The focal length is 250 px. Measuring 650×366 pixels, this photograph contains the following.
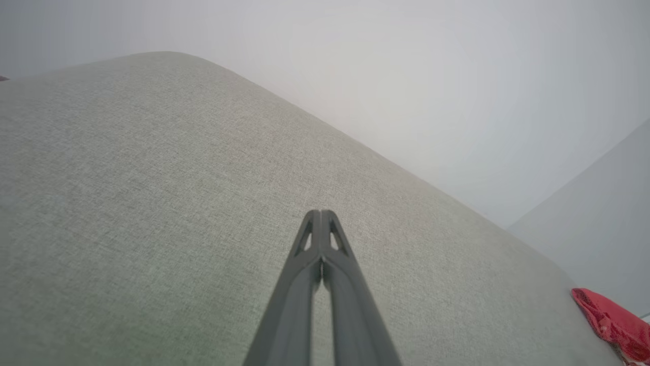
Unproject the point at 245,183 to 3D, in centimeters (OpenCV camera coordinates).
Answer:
(-8.0, -1.1, 24.9)

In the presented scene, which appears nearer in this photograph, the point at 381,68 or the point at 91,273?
the point at 91,273

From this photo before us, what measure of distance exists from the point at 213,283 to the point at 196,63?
40.0 centimetres

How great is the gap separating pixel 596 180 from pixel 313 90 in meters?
0.86

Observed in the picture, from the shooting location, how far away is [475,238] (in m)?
0.41

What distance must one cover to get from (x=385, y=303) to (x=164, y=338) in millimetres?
176

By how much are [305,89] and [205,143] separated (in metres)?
0.43

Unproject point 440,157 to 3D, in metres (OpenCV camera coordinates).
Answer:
(0.322, -0.103, 0.696)

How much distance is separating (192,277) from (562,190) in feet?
3.22

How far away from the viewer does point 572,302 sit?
44.1 cm

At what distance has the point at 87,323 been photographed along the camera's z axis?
0.13 meters

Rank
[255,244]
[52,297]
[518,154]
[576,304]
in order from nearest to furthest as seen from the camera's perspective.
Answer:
[52,297], [255,244], [576,304], [518,154]

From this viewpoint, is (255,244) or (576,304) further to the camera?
(576,304)

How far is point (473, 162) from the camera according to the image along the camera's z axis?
69.3 centimetres

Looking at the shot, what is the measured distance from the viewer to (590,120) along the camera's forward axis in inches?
23.22

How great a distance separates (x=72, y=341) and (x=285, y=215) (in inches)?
6.50

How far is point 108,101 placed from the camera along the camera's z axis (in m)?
0.25

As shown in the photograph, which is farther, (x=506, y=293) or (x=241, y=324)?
(x=506, y=293)

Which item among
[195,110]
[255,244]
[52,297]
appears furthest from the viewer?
[195,110]

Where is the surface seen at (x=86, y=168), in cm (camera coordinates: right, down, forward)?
(-18.7, -2.1, 18.6)

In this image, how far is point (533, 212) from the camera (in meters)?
0.78

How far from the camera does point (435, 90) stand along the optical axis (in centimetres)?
59.9

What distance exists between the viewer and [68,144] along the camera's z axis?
0.19m
